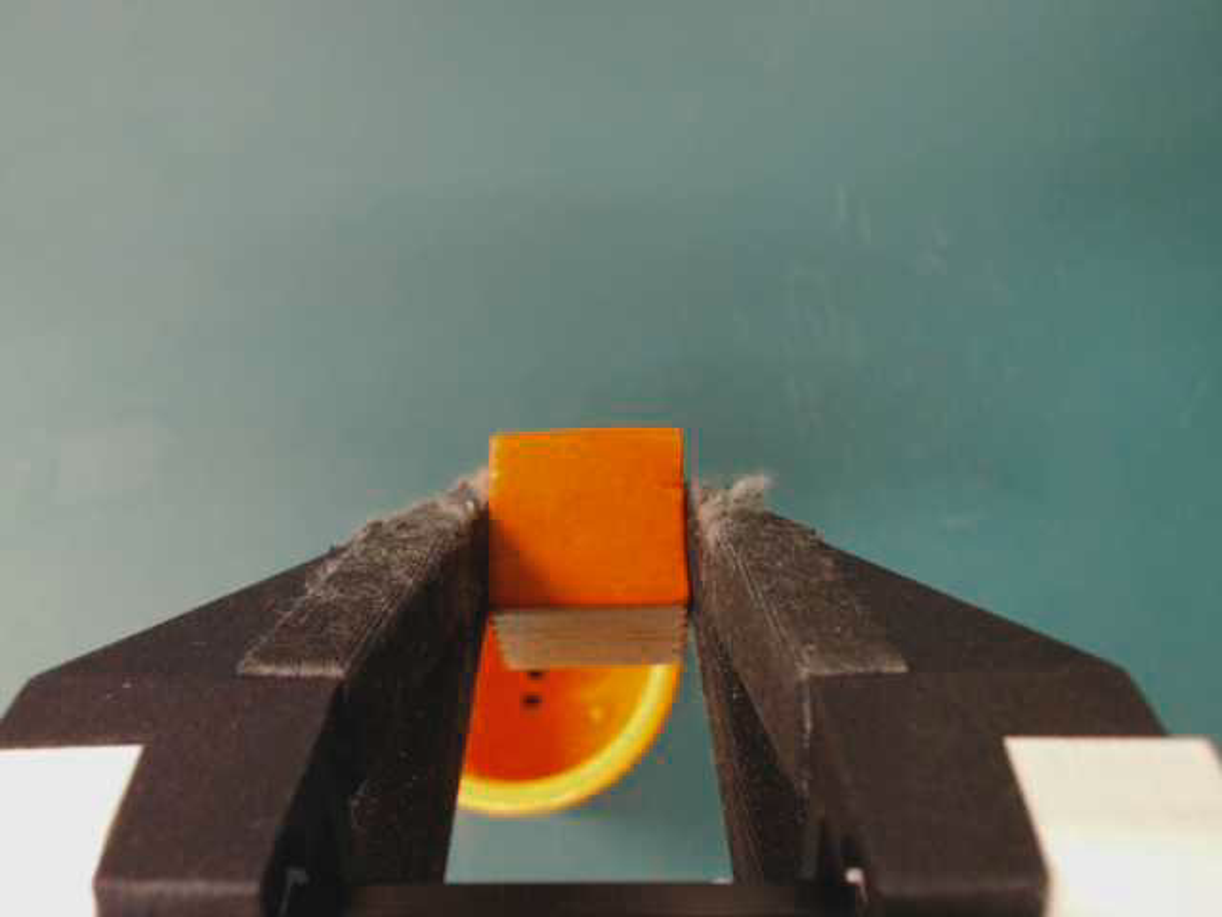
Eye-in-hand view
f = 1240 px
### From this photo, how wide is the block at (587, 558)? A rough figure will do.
2 centimeters.

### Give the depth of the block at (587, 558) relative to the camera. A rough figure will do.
14 centimeters.

